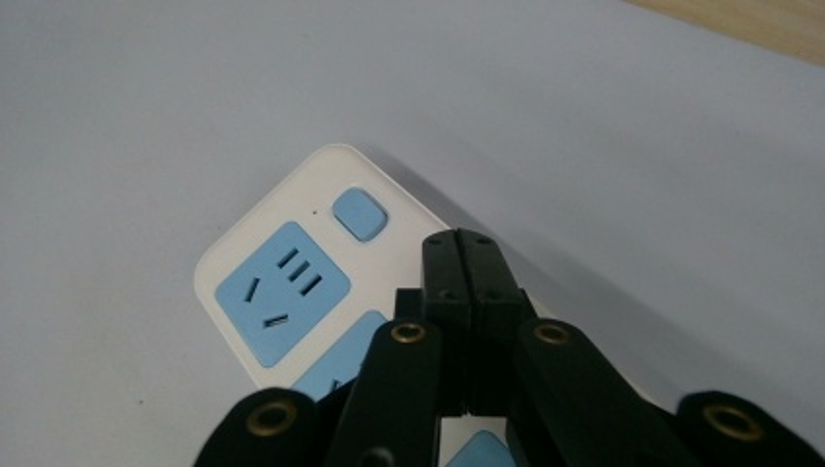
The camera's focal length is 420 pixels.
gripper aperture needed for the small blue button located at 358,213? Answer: Approx. 1.1 cm
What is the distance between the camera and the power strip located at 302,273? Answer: Approx. 12.7 cm
